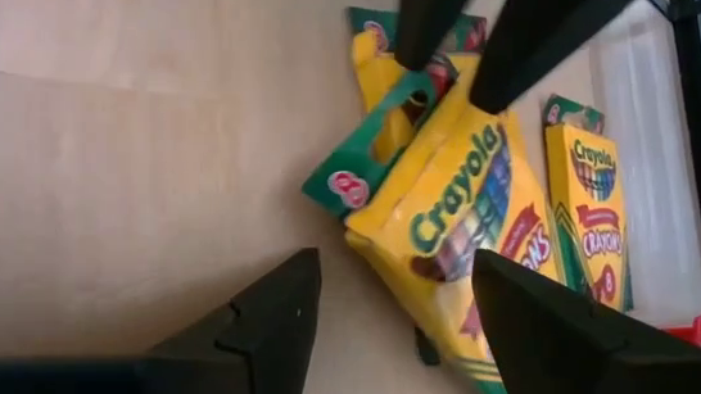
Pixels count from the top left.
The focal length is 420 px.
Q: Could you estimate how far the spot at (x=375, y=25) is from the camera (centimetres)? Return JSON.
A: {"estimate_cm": 13.1}
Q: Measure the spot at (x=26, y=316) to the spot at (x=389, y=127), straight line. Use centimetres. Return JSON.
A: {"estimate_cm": 8.9}
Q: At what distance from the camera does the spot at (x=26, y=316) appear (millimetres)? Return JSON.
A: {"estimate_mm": 76}
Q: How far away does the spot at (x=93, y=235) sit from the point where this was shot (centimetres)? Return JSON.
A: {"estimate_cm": 8.3}
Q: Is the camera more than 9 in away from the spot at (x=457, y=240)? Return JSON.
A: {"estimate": false}
